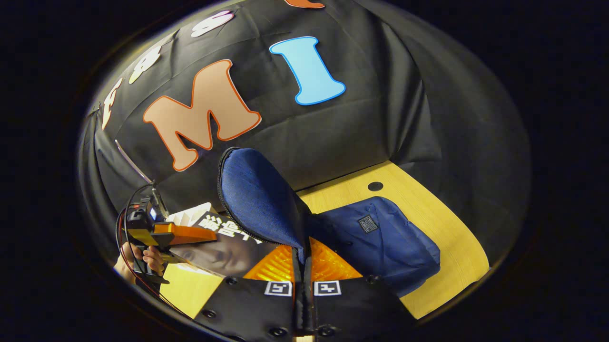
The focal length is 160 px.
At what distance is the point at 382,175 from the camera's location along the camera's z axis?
0.578m

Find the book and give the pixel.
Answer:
(228,247)

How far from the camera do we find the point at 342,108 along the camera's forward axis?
43.6cm

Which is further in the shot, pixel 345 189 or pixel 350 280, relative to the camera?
pixel 345 189

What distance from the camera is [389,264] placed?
257 mm

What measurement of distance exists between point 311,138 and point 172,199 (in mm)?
675

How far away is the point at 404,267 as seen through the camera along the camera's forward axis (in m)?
0.233

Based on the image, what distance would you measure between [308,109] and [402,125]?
0.378 metres

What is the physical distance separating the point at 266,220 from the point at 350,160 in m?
0.524

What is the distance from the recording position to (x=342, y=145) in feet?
1.705

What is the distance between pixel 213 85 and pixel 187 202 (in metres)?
0.552

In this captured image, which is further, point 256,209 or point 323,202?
point 323,202

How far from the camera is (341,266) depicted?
0.088 m

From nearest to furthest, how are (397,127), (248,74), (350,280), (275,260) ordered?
(350,280)
(275,260)
(248,74)
(397,127)

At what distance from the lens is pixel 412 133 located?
48.0 cm

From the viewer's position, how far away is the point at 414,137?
489mm

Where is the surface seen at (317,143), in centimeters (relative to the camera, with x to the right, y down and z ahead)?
(6.1, -16.3, 50.4)

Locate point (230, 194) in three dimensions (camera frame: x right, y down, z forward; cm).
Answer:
(-5.3, 0.8, 11.1)

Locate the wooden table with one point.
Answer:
[456,247]
